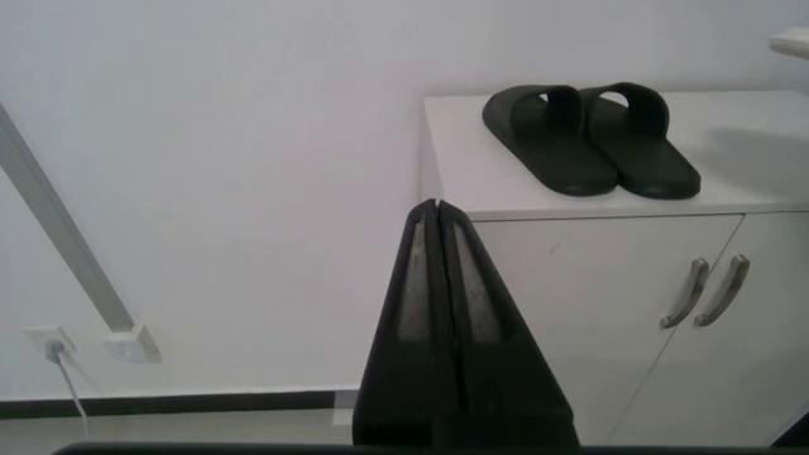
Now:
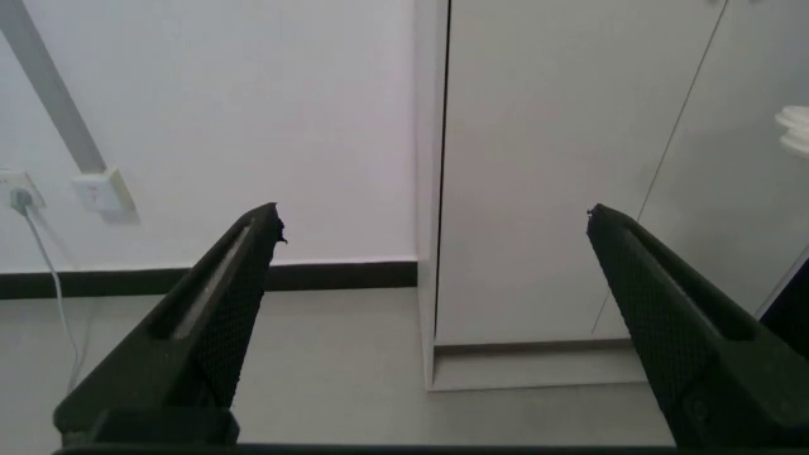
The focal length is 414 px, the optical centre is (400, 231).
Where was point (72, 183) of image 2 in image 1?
[103, 343]
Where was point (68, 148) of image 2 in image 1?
[101, 318]
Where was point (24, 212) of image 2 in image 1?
[57, 361]
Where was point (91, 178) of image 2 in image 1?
[121, 337]
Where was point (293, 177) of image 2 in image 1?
[305, 332]
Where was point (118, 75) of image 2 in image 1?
[148, 264]
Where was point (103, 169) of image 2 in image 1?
[131, 327]
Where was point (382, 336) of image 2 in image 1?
out of view
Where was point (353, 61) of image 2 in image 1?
[363, 254]
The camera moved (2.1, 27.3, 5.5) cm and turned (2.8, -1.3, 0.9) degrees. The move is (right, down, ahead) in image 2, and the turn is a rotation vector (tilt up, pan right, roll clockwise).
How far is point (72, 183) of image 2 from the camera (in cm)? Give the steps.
Same point in image 1: (103, 343)
Lens distortion: small
With the camera's turn undone = (103, 343) rotated by (-2.8, 1.3, -0.9) degrees = (115, 368)
Parallax in y = 368 − 183 = 185 px
Pixels from centre = 368 − 231 = 137 px
Depth = (focal length × move down − pixels from centre × move ahead) / parallax = (414 × 27.3 − 137 × 5.5) / 185 = (11302.2 − 753.5) / 185 = 10548.7 / 185 = 57.0 cm
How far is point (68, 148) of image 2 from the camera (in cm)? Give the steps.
Same point in image 1: (101, 318)
Lens distortion: small
With the camera's turn undone = (101, 318) rotated by (-2.8, 1.3, -0.9) degrees = (113, 342)
Parallax in y = 342 − 148 = 194 px
Pixels from centre = 342 − 231 = 111 px
Depth = (focal length × move down − pixels from centre × move ahead) / parallax = (414 × 27.3 − 111 × 5.5) / 194 = (11302.2 − 610.5) / 194 = 10691.7 / 194 = 55.1 cm
